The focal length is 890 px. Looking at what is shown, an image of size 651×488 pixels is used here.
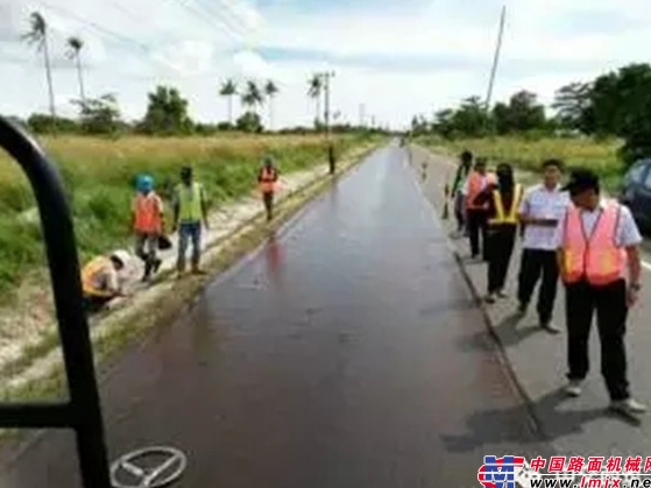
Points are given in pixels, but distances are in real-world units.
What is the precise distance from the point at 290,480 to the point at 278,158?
1715 inches

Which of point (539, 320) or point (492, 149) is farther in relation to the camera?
point (492, 149)

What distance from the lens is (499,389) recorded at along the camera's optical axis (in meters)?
7.27

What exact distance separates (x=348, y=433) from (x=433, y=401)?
1.03 metres

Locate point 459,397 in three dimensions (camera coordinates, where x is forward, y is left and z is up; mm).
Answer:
(7077, -1059, -1216)

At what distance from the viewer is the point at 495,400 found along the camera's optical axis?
6990mm

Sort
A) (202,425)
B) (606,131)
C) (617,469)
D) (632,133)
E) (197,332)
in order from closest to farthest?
(617,469) < (202,425) < (197,332) < (632,133) < (606,131)

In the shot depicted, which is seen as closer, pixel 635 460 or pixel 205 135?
pixel 635 460

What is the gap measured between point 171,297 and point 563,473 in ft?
24.6

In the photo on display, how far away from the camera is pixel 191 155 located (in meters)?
35.2

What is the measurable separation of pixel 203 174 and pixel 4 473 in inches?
902

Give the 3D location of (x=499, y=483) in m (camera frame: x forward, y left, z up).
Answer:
(5.25, -1.02, -1.41)

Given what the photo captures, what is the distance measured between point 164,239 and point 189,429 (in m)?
7.68

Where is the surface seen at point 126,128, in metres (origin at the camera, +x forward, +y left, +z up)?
(65.54, 14.62, 8.46)

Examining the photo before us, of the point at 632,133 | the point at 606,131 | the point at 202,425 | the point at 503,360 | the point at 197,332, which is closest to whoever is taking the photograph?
the point at 202,425

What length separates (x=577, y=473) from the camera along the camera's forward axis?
5455 mm

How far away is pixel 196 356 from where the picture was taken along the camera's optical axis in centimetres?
883

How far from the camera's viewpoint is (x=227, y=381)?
784 centimetres

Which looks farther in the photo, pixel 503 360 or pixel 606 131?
pixel 606 131

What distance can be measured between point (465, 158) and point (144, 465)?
41.9 feet

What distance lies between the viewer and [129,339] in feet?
31.6

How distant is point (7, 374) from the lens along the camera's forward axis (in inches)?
327

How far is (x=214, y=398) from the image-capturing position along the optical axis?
7280 millimetres
